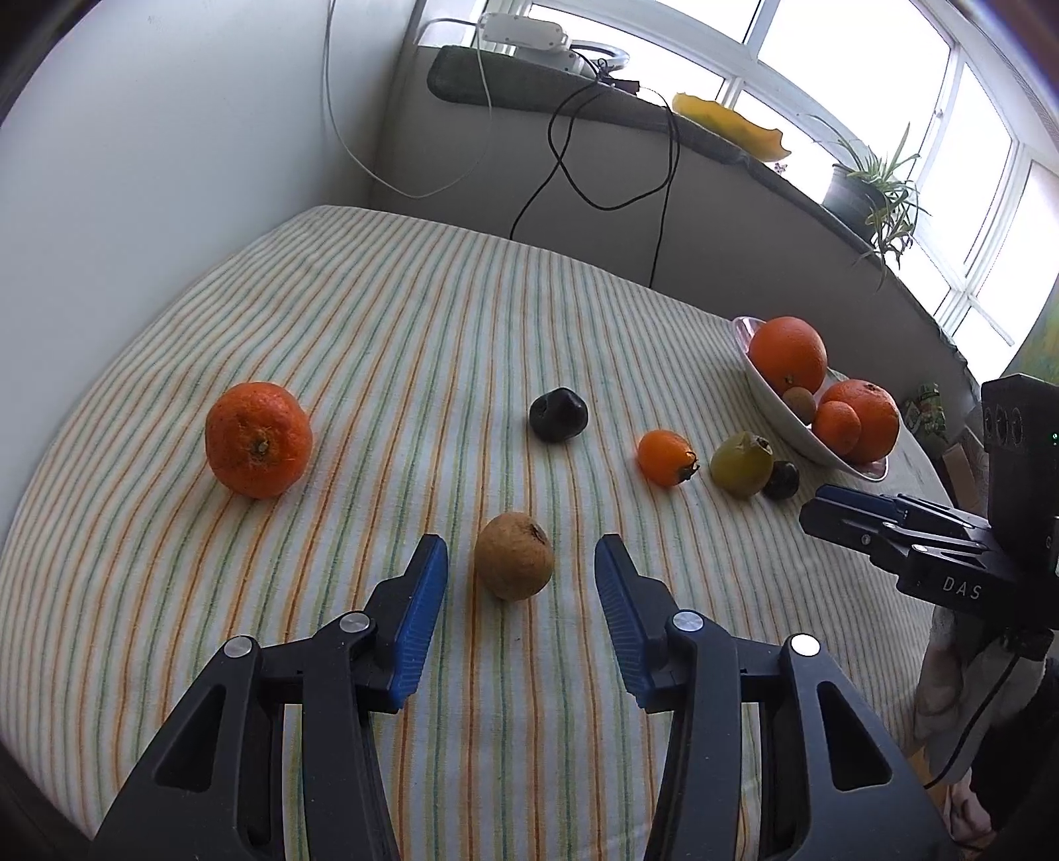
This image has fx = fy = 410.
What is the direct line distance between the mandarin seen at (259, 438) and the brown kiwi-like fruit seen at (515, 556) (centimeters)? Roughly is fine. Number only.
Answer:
9
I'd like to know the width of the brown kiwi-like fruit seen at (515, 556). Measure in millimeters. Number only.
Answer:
25
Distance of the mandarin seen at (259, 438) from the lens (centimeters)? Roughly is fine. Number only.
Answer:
11
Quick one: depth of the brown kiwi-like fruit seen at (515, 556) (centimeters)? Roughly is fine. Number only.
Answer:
11
